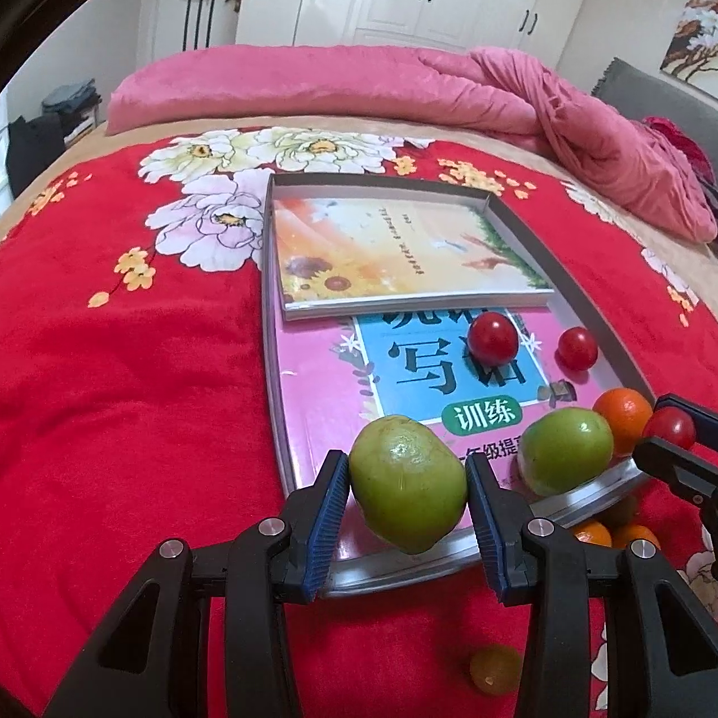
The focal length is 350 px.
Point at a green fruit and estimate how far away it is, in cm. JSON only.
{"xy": [408, 483], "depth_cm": 9.9}
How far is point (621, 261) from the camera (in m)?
0.350
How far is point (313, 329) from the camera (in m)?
0.192
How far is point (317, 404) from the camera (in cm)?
16.6
